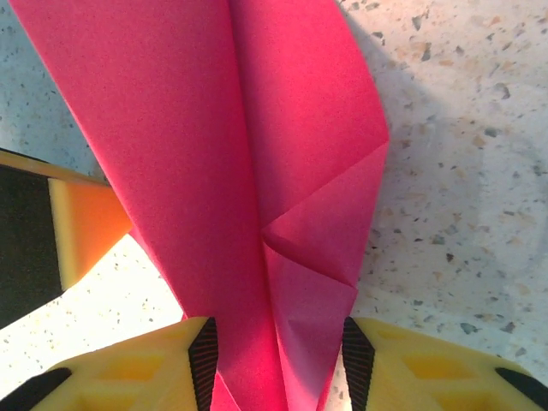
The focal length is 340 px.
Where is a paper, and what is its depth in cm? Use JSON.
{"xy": [231, 120], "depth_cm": 10.2}
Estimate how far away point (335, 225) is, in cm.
10.4
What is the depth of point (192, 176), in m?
0.096
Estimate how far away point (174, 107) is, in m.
0.091
